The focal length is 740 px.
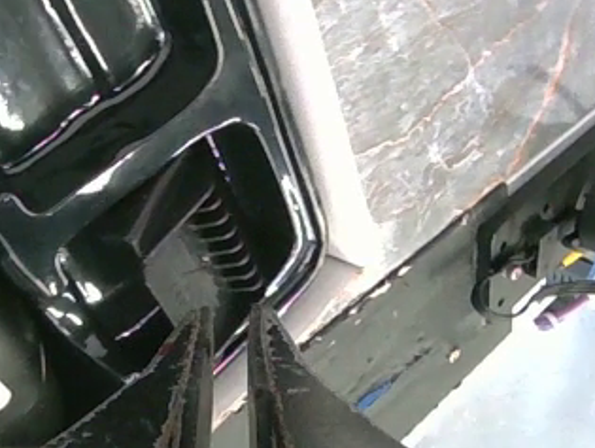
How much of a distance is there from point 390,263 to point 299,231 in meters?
0.15

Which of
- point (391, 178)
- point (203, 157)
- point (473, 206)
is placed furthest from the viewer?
point (473, 206)

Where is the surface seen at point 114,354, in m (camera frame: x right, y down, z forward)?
(-0.044, 0.031, 0.174)

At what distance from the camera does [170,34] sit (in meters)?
0.15

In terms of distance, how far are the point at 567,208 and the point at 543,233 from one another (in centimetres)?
2.6

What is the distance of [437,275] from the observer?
369 mm

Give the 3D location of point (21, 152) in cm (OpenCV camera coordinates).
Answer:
(-5.3, -1.4, 13.8)

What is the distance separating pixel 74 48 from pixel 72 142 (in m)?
0.02

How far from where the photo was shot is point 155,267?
172 mm

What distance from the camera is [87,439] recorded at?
81 mm

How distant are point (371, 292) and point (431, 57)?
0.344 feet

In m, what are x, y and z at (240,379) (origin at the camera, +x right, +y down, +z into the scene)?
(-0.015, 0.042, 0.198)

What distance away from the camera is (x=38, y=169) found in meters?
0.14

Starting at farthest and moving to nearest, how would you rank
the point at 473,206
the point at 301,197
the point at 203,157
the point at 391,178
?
the point at 473,206, the point at 391,178, the point at 301,197, the point at 203,157

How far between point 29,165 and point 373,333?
23.3cm

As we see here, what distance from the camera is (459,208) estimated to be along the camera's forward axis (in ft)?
1.21

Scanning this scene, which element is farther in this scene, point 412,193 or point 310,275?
point 412,193

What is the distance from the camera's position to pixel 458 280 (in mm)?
386

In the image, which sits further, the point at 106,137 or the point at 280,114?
the point at 280,114

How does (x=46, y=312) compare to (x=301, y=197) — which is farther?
(x=301, y=197)

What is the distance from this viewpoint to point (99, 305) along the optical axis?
0.17 m

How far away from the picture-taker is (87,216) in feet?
0.50
